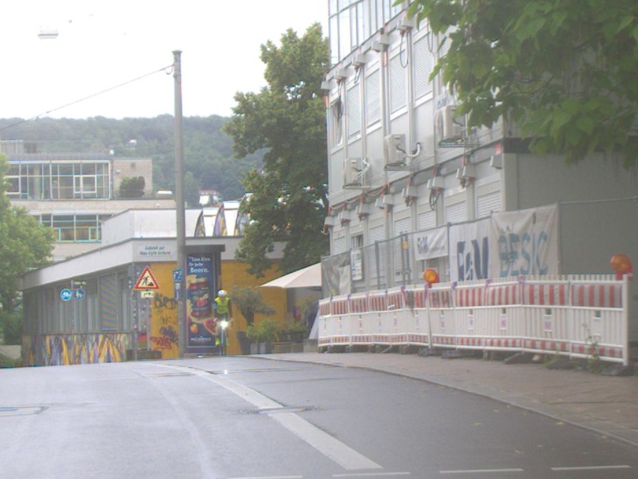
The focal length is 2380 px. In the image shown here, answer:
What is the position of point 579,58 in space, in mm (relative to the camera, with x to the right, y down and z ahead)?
(3079, -2123, 28327)

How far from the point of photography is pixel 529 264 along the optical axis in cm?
3205

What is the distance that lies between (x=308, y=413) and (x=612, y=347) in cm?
670

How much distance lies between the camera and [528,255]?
32116 millimetres

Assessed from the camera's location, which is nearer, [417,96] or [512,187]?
[512,187]

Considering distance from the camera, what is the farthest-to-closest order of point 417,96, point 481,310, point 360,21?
point 360,21 → point 417,96 → point 481,310

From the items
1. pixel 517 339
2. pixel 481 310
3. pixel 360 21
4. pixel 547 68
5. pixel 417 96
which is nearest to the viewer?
pixel 547 68

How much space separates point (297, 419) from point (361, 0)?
54.7 m

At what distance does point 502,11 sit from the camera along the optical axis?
90.7ft

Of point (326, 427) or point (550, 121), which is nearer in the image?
point (326, 427)

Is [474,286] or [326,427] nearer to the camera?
[326,427]

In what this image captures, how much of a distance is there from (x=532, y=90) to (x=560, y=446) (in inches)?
520

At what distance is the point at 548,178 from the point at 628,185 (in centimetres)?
111

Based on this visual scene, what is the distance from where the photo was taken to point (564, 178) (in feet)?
108

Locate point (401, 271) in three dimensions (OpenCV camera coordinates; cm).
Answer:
(149, 58, 4327)

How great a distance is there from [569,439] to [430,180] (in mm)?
22003

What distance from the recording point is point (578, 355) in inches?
1149

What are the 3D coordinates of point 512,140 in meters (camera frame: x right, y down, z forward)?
(2.72, -1.38, 33.58)

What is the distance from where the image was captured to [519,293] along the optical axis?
32.1m

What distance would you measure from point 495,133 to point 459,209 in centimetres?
283

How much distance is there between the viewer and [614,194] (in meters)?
32.9

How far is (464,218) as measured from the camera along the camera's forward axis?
123 ft

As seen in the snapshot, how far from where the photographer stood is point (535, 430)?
19.0m
